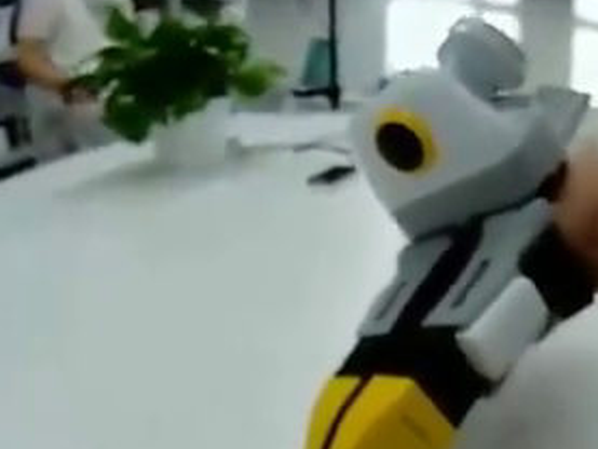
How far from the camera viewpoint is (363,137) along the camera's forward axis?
0.19 m

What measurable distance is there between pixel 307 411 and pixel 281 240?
0.24 m

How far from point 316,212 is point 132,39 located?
1.654ft

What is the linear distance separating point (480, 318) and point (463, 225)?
0.07 metres

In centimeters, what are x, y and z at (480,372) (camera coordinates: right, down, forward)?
(5.8, 4.5, 13.2)

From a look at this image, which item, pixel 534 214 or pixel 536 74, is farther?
pixel 536 74

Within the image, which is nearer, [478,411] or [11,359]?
[478,411]

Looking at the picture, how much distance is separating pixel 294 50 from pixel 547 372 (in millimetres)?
4946

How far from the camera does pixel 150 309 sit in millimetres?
325

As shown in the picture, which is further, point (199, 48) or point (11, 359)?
point (199, 48)

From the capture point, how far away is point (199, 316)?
1.024 feet

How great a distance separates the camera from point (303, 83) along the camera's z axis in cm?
208.0

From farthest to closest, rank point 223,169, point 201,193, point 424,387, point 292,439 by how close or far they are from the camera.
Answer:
point 223,169 > point 201,193 > point 292,439 > point 424,387

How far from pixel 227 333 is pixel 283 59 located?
15.670 ft

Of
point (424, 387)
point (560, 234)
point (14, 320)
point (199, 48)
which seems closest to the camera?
point (424, 387)

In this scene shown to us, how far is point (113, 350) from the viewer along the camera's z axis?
0.898 ft

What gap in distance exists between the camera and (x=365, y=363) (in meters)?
0.16

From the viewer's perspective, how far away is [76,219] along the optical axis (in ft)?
1.91

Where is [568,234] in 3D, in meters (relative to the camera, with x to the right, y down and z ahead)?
(0.110, -0.001, 0.167)

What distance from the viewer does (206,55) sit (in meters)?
0.72

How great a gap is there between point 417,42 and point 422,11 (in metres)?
0.36

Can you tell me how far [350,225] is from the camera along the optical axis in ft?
1.59

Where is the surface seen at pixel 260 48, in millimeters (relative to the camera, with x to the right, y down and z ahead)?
(-409, -1907, 4675)
